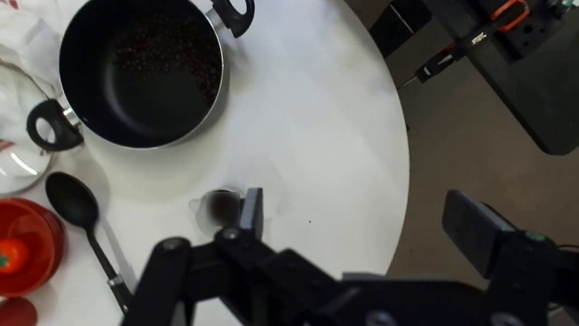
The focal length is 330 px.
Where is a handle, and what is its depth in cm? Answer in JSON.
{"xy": [47, 111], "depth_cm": 49.6}
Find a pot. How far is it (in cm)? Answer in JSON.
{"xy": [141, 61], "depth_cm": 58.8}
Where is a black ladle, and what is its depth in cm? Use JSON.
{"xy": [71, 197], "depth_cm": 56.4}
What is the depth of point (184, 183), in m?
0.605
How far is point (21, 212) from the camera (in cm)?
58.6
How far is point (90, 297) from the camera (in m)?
0.618
